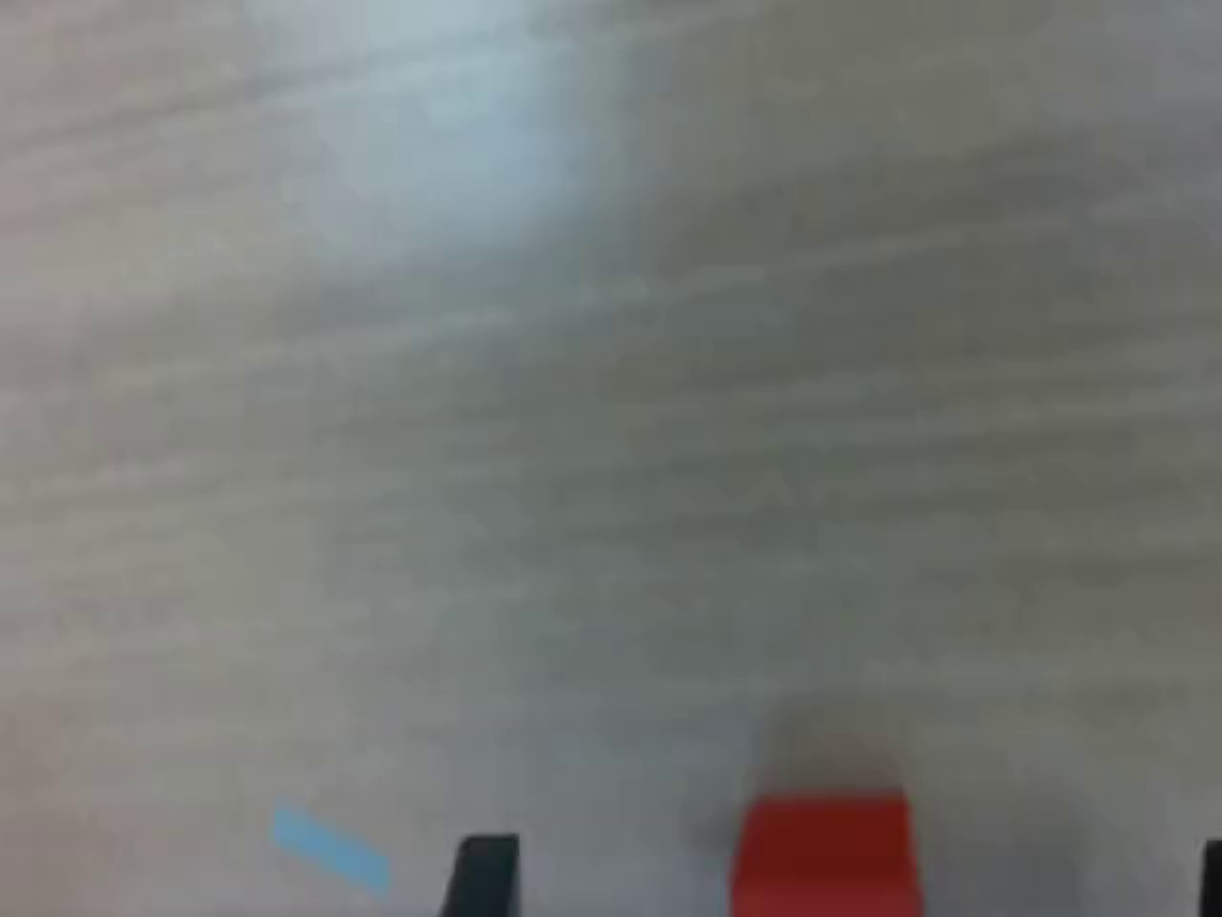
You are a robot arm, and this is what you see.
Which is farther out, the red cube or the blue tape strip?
The blue tape strip
